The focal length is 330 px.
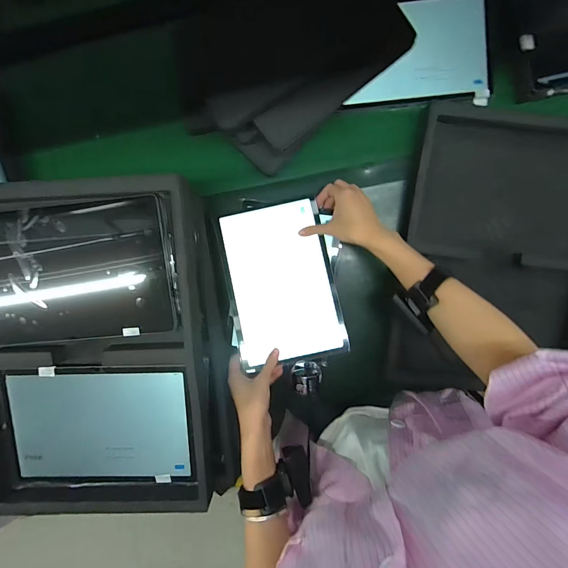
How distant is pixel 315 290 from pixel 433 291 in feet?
0.59

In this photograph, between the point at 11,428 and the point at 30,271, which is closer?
the point at 30,271

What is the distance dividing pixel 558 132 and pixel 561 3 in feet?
1.06

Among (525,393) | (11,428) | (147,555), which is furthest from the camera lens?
(147,555)

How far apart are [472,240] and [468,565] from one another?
452 mm

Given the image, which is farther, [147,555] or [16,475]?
[147,555]

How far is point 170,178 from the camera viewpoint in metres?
0.38

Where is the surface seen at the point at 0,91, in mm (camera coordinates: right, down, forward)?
(-497, -338, 575)

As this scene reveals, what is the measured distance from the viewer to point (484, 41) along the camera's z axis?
0.53m

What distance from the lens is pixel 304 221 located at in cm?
52.6

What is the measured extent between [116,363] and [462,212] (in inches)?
21.97

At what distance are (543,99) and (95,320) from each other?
0.73m

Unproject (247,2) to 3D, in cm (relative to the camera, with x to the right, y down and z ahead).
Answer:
(-5.2, -40.2, 46.9)

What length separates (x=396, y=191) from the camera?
1.796 feet

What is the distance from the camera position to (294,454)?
1.425 feet

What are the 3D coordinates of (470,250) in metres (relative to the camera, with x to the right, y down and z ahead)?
(0.299, -0.054, 0.525)

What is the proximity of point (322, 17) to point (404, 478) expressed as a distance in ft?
1.88

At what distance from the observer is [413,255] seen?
41.7 centimetres

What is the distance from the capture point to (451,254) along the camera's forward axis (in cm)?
52.3

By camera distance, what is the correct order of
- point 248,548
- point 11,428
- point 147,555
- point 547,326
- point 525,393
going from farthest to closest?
point 147,555 → point 547,326 → point 11,428 → point 248,548 → point 525,393

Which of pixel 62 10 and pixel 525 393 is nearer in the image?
pixel 525 393

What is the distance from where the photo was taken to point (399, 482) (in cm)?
28.5

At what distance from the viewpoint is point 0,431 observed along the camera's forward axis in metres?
0.44
